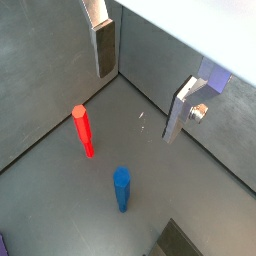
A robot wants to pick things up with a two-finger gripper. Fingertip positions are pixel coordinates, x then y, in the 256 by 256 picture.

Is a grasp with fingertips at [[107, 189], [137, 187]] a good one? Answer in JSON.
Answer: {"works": true}

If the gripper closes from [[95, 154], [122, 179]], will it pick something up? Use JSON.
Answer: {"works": false, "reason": "finger_hits_object"}

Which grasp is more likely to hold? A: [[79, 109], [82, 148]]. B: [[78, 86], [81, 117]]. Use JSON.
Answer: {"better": "A", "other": "finger_hits_object"}

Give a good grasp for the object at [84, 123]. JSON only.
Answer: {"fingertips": [[70, 132], [95, 121]]}

